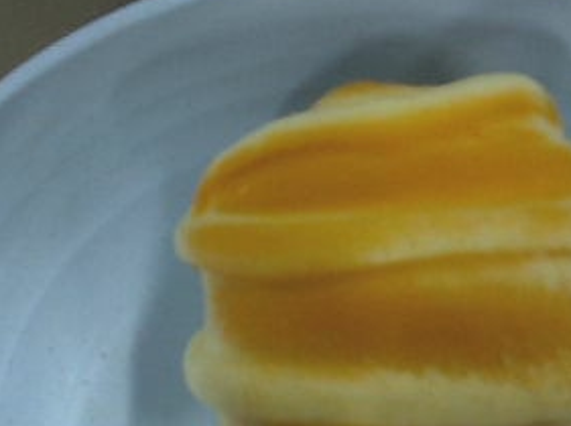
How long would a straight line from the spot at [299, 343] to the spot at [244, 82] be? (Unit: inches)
Close to 2.0 in.
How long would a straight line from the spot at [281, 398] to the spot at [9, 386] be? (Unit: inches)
Close to 2.8 in.
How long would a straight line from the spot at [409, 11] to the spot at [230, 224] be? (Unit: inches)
Close to 1.8 in.
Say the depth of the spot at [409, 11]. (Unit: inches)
The depth is 5.9 in.
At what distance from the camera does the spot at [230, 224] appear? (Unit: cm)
Depth: 13.1 cm.
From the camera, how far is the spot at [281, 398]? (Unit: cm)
The camera is 12.8 cm from the spot at [281, 398].
